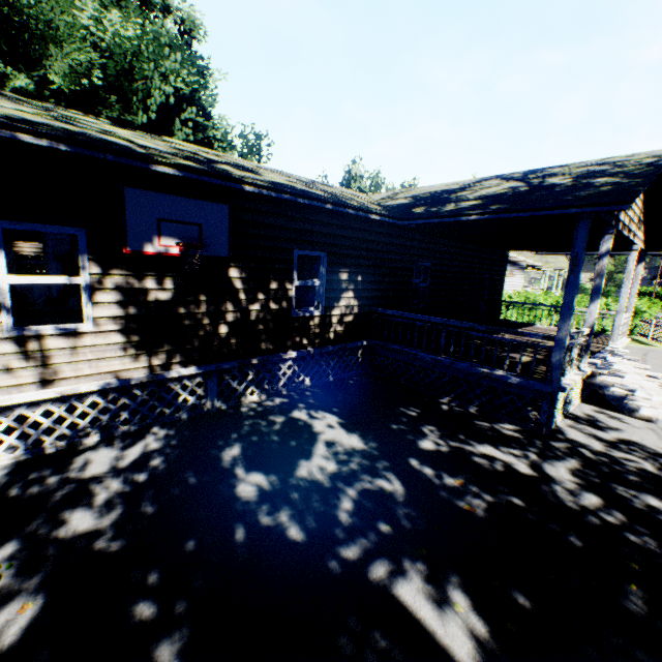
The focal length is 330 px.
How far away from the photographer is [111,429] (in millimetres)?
5918

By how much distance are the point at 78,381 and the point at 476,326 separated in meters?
7.95

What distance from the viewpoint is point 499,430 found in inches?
276

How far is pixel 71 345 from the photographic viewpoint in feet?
17.3

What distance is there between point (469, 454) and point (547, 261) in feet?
134

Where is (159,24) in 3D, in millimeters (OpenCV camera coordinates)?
(-10408, -18647, 20125)

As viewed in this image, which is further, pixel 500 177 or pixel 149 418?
pixel 500 177

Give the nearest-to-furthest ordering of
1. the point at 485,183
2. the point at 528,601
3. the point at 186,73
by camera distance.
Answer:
the point at 528,601 → the point at 485,183 → the point at 186,73

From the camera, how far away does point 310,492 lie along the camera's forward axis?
4746mm

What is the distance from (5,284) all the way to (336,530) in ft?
18.5

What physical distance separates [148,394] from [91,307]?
3166 millimetres

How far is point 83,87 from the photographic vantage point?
750 inches

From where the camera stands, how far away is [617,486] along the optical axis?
17.4 ft

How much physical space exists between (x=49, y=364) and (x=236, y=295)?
10.7 feet

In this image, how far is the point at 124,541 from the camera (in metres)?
3.76

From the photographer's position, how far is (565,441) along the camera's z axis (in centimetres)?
672

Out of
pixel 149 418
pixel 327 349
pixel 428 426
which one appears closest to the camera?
pixel 149 418

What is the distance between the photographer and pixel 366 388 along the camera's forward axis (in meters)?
9.08

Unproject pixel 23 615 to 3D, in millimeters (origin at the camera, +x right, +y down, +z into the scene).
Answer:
(-2727, 2526, 2934)

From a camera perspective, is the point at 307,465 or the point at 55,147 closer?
the point at 55,147

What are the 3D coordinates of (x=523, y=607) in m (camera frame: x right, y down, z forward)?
(1.90, 2.73, 3.27)

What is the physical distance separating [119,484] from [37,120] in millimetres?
5138

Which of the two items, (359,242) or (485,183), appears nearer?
(359,242)
